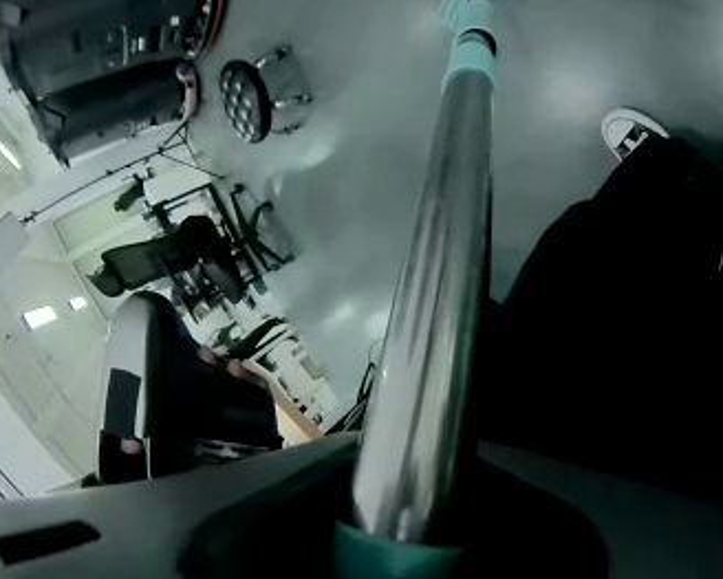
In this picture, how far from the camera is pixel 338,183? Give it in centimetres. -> about 144.4 centimetres
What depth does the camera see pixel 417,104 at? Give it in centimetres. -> about 90.8 centimetres
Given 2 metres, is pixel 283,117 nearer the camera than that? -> yes
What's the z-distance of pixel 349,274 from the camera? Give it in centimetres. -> about 184.7 centimetres
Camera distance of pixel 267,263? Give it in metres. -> about 2.566 metres
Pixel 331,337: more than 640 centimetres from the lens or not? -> no
